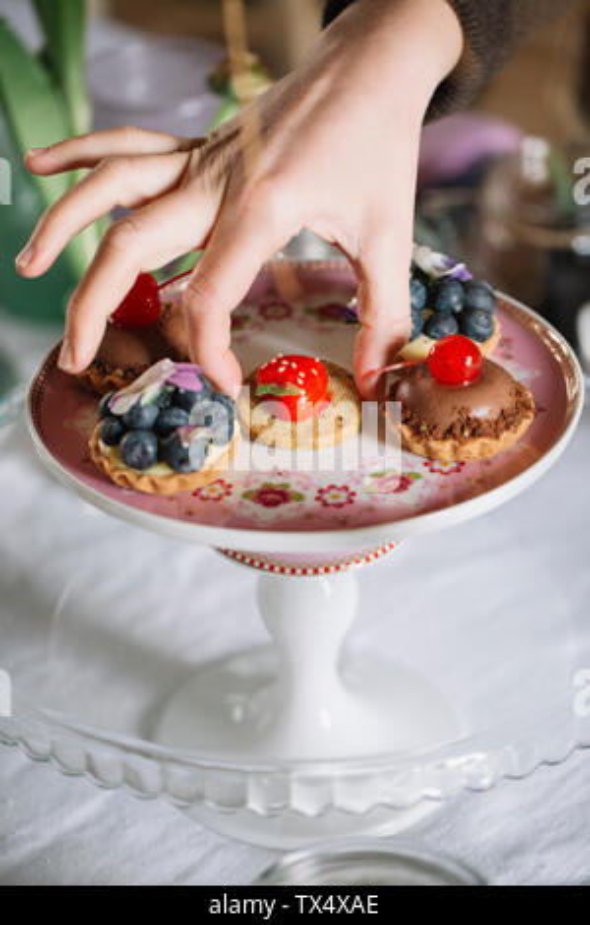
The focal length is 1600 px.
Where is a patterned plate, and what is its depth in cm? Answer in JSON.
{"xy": [333, 491], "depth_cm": 57.1}
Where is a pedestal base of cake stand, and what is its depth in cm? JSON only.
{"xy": [307, 683], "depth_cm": 70.2}
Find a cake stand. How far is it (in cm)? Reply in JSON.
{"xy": [307, 559], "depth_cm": 63.2}
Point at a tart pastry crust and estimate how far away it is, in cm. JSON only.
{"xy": [162, 481], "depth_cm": 56.8}
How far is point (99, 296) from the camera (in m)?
0.557
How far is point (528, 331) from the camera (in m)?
0.661
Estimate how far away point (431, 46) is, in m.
0.586
